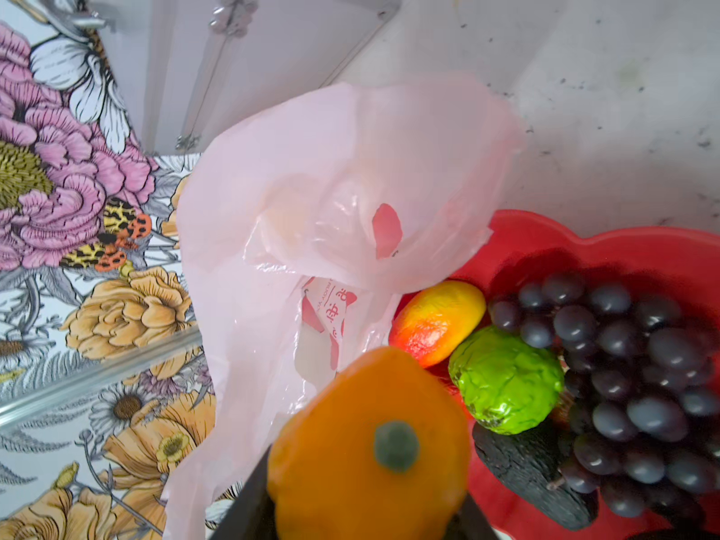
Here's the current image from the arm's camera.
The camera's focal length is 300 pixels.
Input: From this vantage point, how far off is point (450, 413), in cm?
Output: About 6.6cm from the camera.
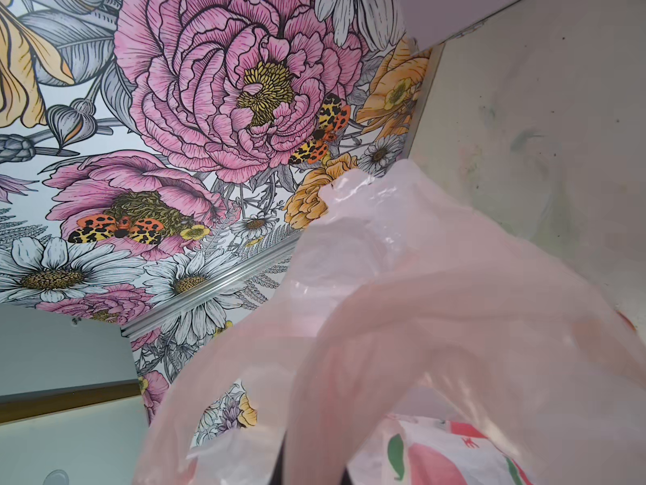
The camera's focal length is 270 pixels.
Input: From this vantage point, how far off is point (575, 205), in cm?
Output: About 37.9cm from the camera.
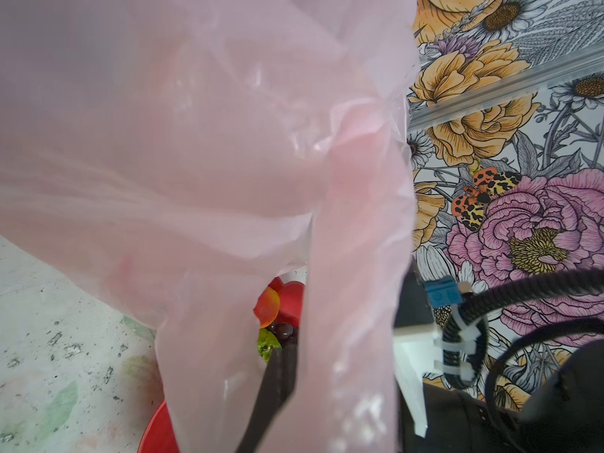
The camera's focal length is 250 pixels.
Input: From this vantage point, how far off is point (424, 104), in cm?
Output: About 73.7cm from the camera.
